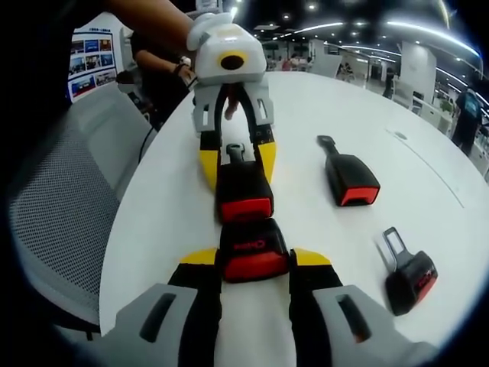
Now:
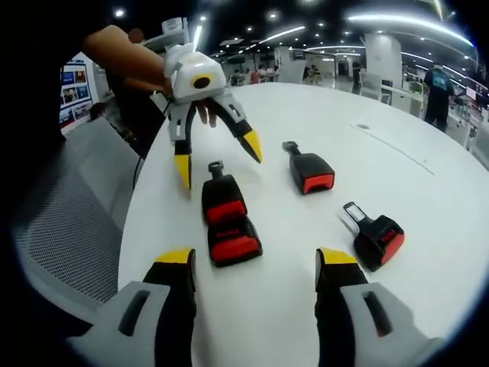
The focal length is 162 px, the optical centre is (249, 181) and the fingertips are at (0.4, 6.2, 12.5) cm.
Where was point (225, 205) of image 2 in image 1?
[248, 201]
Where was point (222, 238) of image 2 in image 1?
[242, 252]
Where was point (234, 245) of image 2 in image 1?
[256, 261]
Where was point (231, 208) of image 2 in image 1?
[256, 206]
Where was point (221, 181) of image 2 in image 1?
[242, 169]
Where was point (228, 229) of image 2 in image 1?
[250, 240]
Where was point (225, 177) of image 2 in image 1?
[247, 163]
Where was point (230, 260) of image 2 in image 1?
[247, 278]
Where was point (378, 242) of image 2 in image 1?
[415, 286]
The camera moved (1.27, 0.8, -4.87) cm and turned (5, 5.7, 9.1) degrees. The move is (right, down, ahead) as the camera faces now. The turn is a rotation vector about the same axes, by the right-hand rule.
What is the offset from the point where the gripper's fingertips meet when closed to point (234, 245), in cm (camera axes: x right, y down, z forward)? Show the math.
Match in image 1: (256, 261)
Lens distortion: too large to triangulate
Depth: about 14.1 cm
Right of the camera: about -1.4 cm
Down from the camera: about 5.8 cm
From the fingertips = (right, down, depth) - fingertips = (-1.4, 5.8, 14.1) - (0.4, 6.2, 12.5) = (-1.8, -0.4, 1.6) cm
Between the fingers? no
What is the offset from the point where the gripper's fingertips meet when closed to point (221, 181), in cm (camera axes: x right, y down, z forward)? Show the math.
Match in image 1: (242, 169)
Lens distortion: small
Without the rotation = (242, 169) rotated by (-5, -5.7, -9.1) degrees = (225, 186)
Parallax in y = 186 - 181 = 5 px, too small to triangulate
Depth: about 21.6 cm
Right of the camera = (x - centre x) * depth / focal length = (221 - 249) * 21.6 / 162 = -3.7 cm
Down from the camera = (y - centre y) * depth / focal length = (181 - 181) * 21.6 / 162 = 0.0 cm
From the fingertips = (right, down, depth) - fingertips = (-3.7, 0.0, 21.6) - (0.4, 6.2, 12.5) = (-4.1, -6.2, 9.1) cm
Between the fingers? no
